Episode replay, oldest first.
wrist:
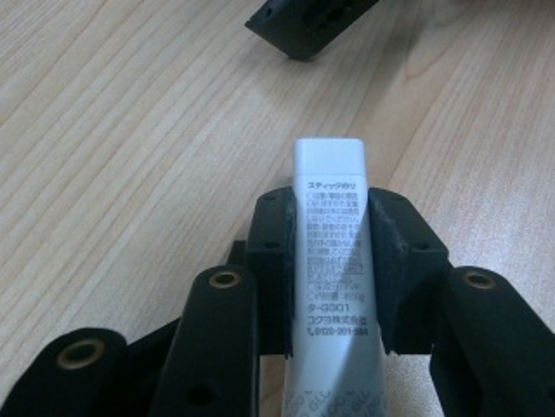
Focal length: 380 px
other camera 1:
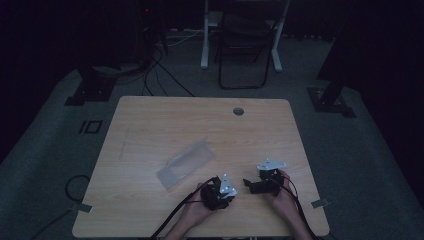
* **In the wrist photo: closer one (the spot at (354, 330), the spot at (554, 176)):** The spot at (354, 330).
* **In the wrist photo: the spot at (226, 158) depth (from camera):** 12 centimeters.
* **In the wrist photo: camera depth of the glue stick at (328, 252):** 9 centimeters.
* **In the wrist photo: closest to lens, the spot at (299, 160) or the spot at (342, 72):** The spot at (299, 160).
